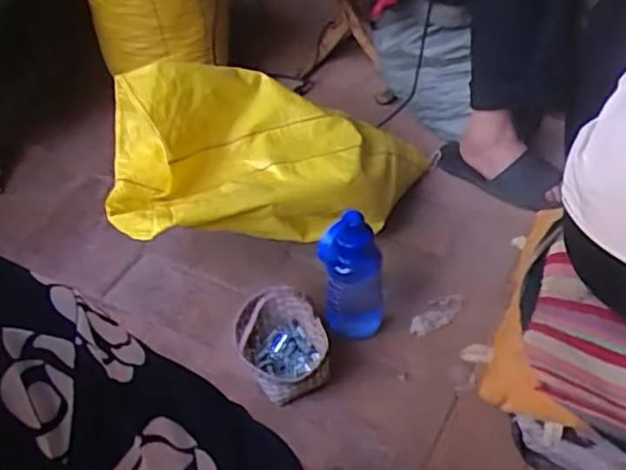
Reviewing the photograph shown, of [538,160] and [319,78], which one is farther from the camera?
[319,78]

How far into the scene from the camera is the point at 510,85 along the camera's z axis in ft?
3.587

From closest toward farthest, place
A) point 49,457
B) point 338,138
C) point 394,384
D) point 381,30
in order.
1. point 49,457
2. point 394,384
3. point 338,138
4. point 381,30

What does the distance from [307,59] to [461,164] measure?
454 millimetres

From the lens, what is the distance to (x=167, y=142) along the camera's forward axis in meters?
0.970

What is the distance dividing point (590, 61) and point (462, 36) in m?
0.229

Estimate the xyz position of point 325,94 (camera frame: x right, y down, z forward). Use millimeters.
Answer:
(27, -297, 1398)

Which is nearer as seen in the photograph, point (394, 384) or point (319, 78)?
point (394, 384)

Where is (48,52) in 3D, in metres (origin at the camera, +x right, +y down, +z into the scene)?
(-0.440, -0.302, 1.097)

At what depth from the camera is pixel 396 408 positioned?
927mm

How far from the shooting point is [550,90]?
110.9 cm

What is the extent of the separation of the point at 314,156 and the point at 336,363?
12.33 inches

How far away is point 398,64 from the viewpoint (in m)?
1.256

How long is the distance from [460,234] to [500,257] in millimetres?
94

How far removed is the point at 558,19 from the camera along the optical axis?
3.298ft

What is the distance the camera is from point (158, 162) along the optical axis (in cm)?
96.7

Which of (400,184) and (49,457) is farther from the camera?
(400,184)

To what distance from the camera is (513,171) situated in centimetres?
116.9

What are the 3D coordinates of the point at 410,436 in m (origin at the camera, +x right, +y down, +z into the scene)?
(0.137, 0.281, 0.923)

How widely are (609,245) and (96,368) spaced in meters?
0.502

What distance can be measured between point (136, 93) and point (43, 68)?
0.268 metres

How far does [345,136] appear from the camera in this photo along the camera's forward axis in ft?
3.454

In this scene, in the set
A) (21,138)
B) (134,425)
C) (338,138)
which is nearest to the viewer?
(134,425)
